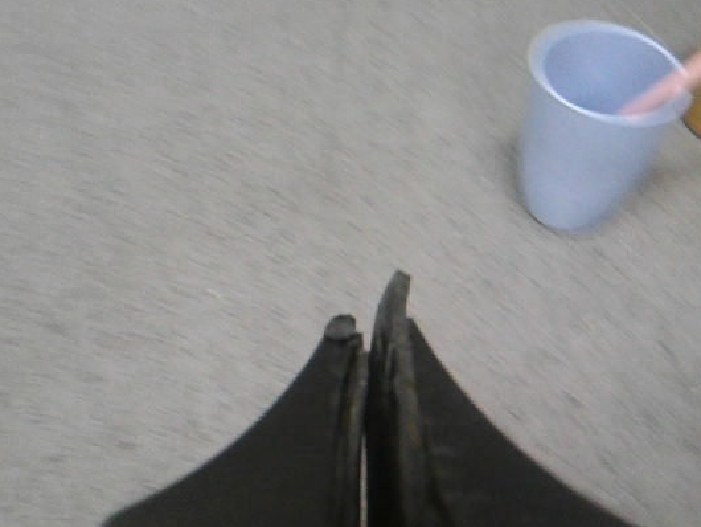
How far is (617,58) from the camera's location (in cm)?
35.5

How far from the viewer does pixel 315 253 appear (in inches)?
15.51

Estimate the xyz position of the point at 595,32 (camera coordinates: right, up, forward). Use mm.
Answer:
(136, 128, 347)

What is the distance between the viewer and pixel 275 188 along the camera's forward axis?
424 mm

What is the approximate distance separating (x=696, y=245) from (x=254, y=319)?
271 mm

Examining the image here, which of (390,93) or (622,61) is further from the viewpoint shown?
(390,93)

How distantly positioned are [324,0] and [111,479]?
0.404 meters

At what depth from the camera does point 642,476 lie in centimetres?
31.7

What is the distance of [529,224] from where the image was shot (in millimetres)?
405

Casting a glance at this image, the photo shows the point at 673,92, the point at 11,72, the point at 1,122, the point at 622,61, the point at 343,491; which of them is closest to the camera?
the point at 343,491

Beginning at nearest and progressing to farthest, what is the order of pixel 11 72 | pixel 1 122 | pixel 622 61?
pixel 622 61, pixel 1 122, pixel 11 72

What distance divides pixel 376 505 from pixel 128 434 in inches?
10.64

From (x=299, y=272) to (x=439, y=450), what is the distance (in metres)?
0.316

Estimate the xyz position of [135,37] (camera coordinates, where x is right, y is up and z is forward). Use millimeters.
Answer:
(-171, 180, 515)

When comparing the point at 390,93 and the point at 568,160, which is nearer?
the point at 568,160

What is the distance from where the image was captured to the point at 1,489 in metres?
0.320

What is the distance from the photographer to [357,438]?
9.0 centimetres

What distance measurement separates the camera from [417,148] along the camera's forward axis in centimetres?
44.4

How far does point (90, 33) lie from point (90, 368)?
11.75 inches

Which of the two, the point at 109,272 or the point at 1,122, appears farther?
the point at 1,122

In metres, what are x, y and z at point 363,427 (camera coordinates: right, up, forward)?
(0.002, -0.025, 0.102)

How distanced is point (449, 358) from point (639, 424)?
3.95 inches

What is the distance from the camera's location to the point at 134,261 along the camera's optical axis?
15.45 inches
